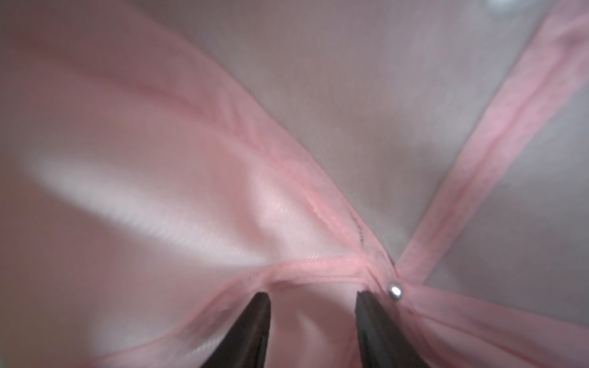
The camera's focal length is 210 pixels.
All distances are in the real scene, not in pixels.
Prompt: How distant is point (352, 334) from point (267, 327)? Round it.
Response: 0.05 meters

Prompt: camera to point (267, 327) distance pls
Round it.
Response: 0.09 meters

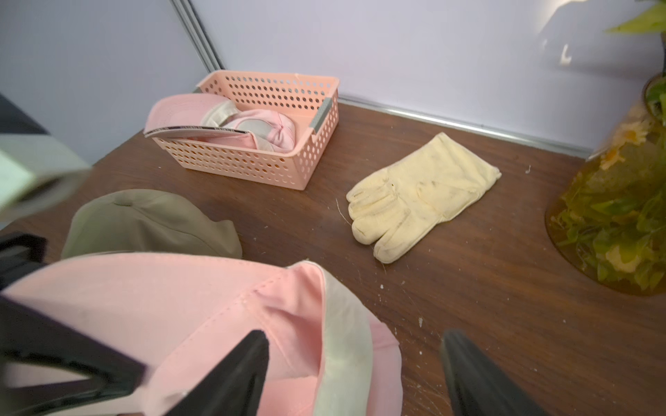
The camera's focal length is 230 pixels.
Prompt: How distant is point (306, 134) from the pink perforated basket @ (253, 166)? Round it.
Response: 0.10 meters

Prompt: camera to the khaki cap @ (144, 223) distance pls
Round it.
Response: 0.26 meters

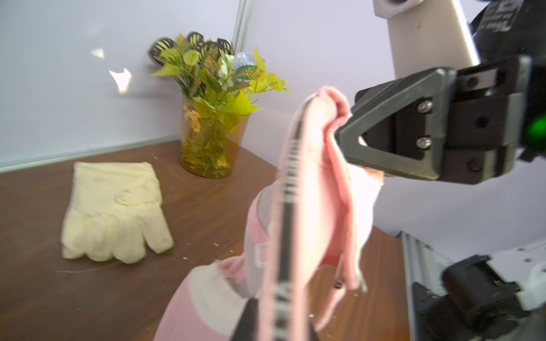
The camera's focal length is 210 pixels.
Prompt: How distant is point (208, 187) from point (56, 43)? Round it.
Response: 0.35 meters

Prompt: camera to point (208, 187) distance pls
Round it.
Response: 0.49 meters

